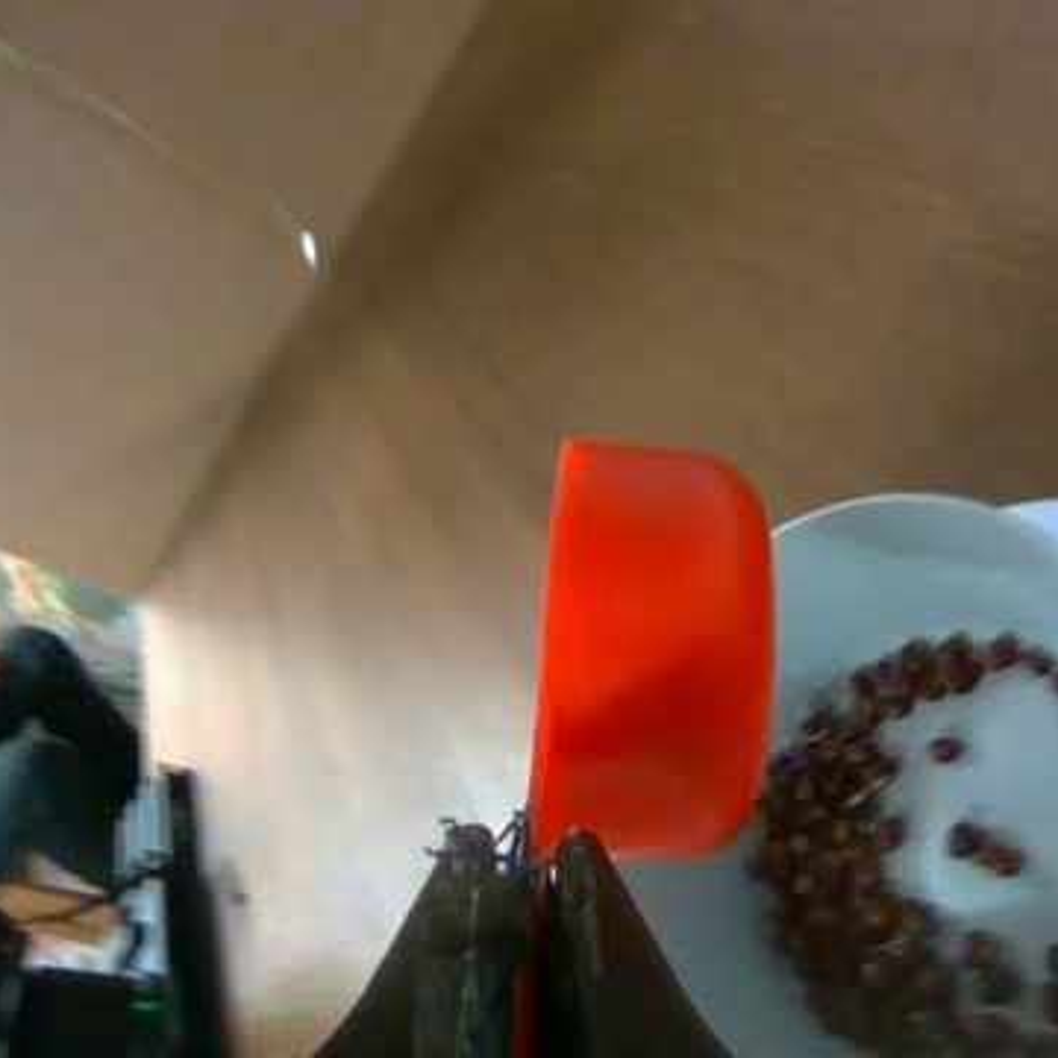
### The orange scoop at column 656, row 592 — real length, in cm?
around 5.0 cm

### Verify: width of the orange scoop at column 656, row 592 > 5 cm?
nope

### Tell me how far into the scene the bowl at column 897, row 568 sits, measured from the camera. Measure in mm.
around 205 mm

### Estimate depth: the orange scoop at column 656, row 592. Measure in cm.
around 11.0 cm

